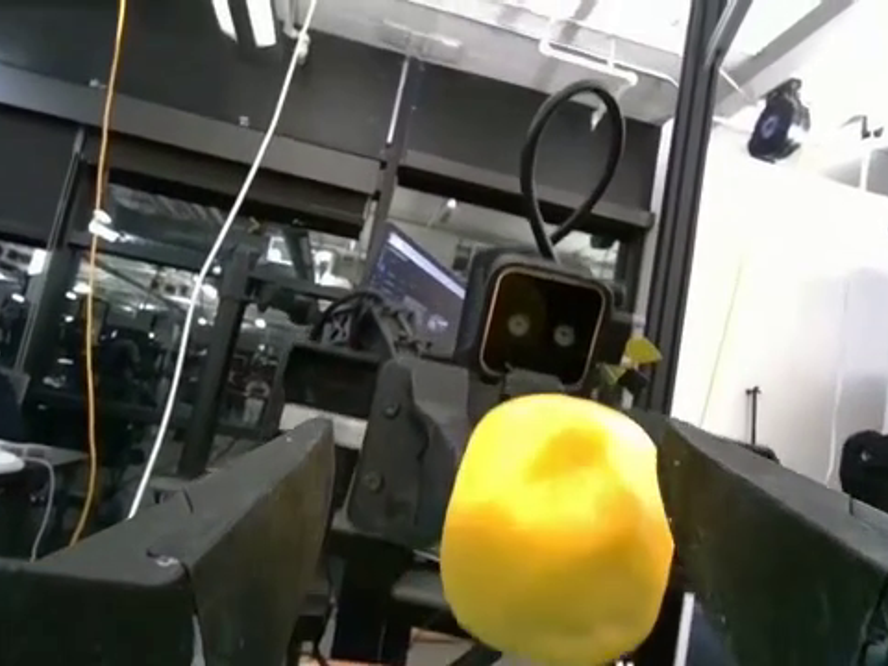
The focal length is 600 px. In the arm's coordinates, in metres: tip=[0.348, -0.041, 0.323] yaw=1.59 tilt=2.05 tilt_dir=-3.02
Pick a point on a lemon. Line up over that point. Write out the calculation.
Lemon: pixel (557, 528)
Where the gripper would land: (495, 486)
Offset right in the picture ≈ 0.012 m
Offset up in the picture ≈ -0.004 m
Picture right, in the arm's axes = (cos(yaw), sin(yaw)) = (cos(1.59), sin(1.59)) = (-0.019, 1.000)
Picture up, in the arm's axes = (-sin(yaw), cos(yaw)) = (-1.000, -0.019)
Move = offset right * picture right + offset up * picture up = 0.012 * (-0.019, 1.000) + (-0.004) * (-1.000, -0.019) = (0.004, 0.012) m
New position = tip + move = (0.348, -0.041) + (0.004, 0.012) = (0.352, -0.029) m
Length of the move = sqrt(0.004^2 + 0.012^2) = 0.013 m
Lined up before moving (within 0.02 m)? 0.013 < 0.02, so yes
